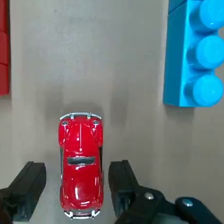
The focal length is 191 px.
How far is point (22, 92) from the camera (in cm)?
20.2
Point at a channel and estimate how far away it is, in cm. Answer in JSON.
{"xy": [88, 52], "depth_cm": 20.1}
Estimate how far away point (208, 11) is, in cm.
15.0
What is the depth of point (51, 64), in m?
0.20
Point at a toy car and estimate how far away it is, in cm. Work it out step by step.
Pixel: (81, 135)
Endpoints: (60, 165), (102, 165)
Size in pixels = 102 − 60 = 42 px
Real size ≈ 4.0 cm
Distance = focal length × real size / size in pixels = 191 × 4.0 / 42 = 18.2 cm
